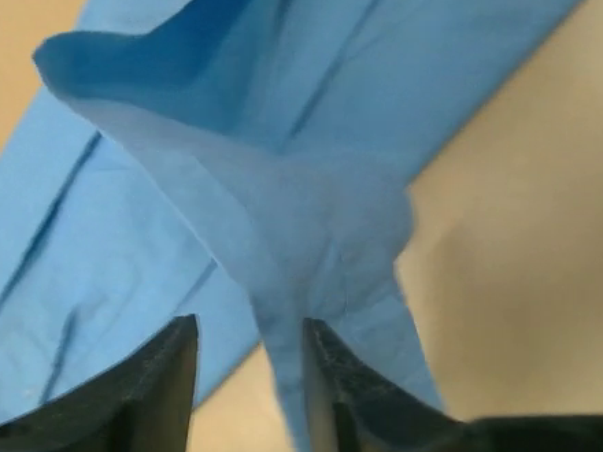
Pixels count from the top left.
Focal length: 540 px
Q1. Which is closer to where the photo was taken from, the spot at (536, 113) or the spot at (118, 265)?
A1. The spot at (536, 113)

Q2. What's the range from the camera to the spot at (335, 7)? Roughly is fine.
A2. About 30 cm

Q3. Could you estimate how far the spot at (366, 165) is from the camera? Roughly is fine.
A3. About 29 cm

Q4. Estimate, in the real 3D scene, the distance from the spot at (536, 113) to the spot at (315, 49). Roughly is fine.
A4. About 12 cm

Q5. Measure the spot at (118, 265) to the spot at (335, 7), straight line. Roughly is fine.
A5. About 21 cm

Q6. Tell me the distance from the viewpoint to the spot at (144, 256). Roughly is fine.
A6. About 35 cm

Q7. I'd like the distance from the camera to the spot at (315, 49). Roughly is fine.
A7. About 31 cm

